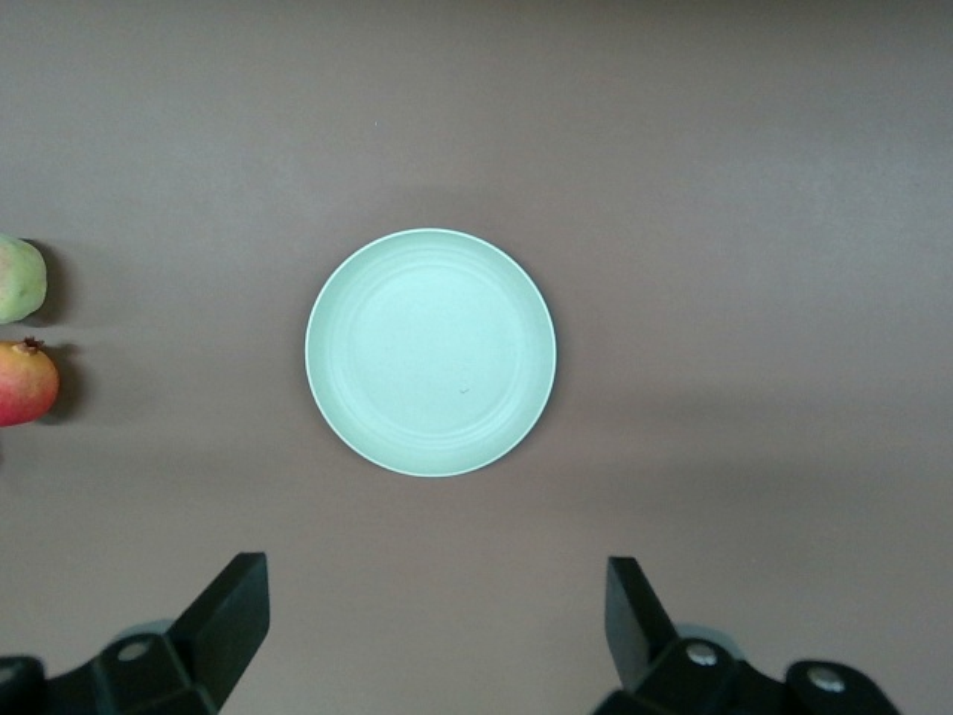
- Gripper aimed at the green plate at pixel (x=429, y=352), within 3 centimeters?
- Nope
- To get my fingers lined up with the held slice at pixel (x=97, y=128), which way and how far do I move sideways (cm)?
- Held slice not found
